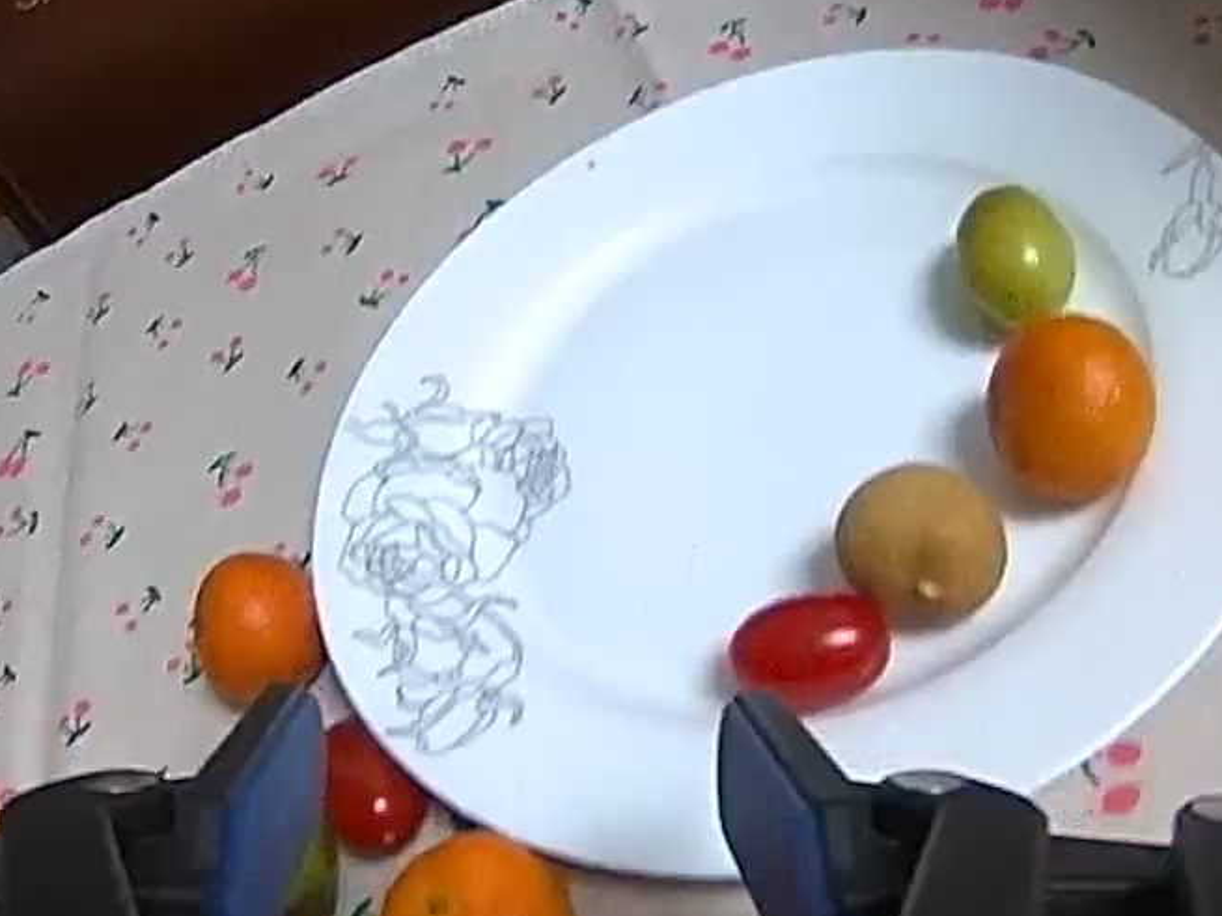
(1) With zero at the image's left edge, would a horizontal ruler reading at the green fruit at column 1017, row 252 exceed one at the cherry tomato at column 808, row 648?
Solution: Yes.
(2) In a Ken Burns effect going from the cherry tomato at column 808, row 648 to the green fruit at column 1017, row 252, does the view drift left or right?
Solution: Right.
(3) Rejecting the object shown higher in the frame, which of the cherry tomato at column 808, row 648 or the green fruit at column 1017, row 252 would be chosen?
Solution: The cherry tomato.
